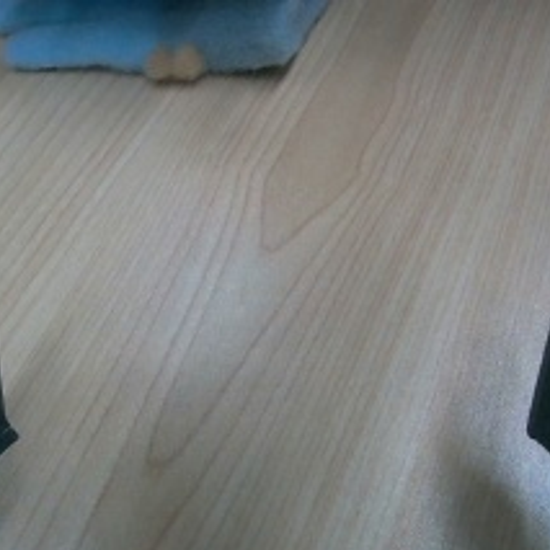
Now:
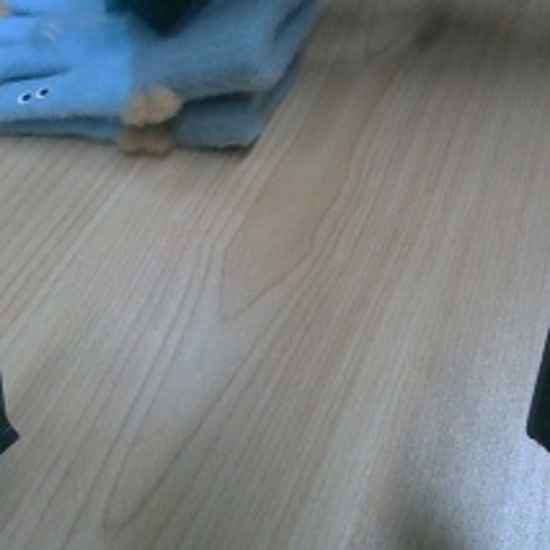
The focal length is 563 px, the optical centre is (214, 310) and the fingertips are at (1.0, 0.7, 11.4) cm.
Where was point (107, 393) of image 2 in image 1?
[145, 330]
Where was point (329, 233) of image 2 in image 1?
[376, 157]
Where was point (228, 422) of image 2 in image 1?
[273, 357]
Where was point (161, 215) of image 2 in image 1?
[195, 146]
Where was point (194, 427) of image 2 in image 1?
[239, 361]
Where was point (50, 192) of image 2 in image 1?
[78, 127]
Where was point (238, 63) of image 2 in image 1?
out of view
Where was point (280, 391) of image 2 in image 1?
[328, 323]
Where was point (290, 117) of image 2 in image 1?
[332, 33]
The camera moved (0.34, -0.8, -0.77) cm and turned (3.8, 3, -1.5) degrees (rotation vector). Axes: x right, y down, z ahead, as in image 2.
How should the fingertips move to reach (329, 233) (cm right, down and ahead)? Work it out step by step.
Same point in image 1: (376, 157)
Lens distortion: small
Without the rotation = (376, 157) rotated by (-3.8, -3, 1.5) degrees = (346, 202)
Disparity in y = 202 − 233 = -31 px
Pixels from centre = 202 − 310 = -108 px
Depth = (focal length × move down − pixels from centre × move ahead) ÷ disparity = (563 × (-0.8) − (-108) × (-0.77)) ÷ (-31) = (-450.4 − 83.16) ÷ (-31) = -533.56 ÷ (-31) = 17.2 cm
Right of the camera = (x − centre x) × depth ÷ focal length = (329 − 214) × 17.2 ÷ 563 = 3.5 cm
Down from the camera = (y − centre y) × depth ÷ focal length = (233 − 310) × 17.2 ÷ 563 = -2.4 cm
From the fingertips = (right, down, depth) − fingertips = (3.5, -2.4, 17.2) − (1.0, 0.7, 11.4) = (2.5, -3.1, 5.8) cm
Between the fingers? no
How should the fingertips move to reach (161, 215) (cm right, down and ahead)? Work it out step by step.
Same point in image 1: (195, 146)
Lens distortion: small
Without the rotation = (195, 146) rotated by (-3.8, -3, 1.5) degrees = (170, 185)
Disparity in y = 185 − 215 = -30 px
Pixels from centre = 185 − 310 = -125 px
Depth = (focal length × move down − pixels from centre × move ahead) ÷ disparity = (563 × (-0.8) − (-125) × (-0.77)) ÷ (-30) = (-450.4 − 96.25) ÷ (-30) = -546.65 ÷ (-30) = 18.2 cm
Right of the camera = (x − centre x) × depth ÷ focal length = (161 − 214) × 18.2 ÷ 563 = -1.7 cm
Down from the camera = (y − centre y) × depth ÷ focal length = (215 − 310) × 18.2 ÷ 563 = -3.1 cm
From the fingertips = (right, down, depth) − fingertips = (-1.7, -3.1, 18.2) − (1.0, 0.7, 11.4) = (-2.7, -3.8, 6.8) cm
Between the fingers? no
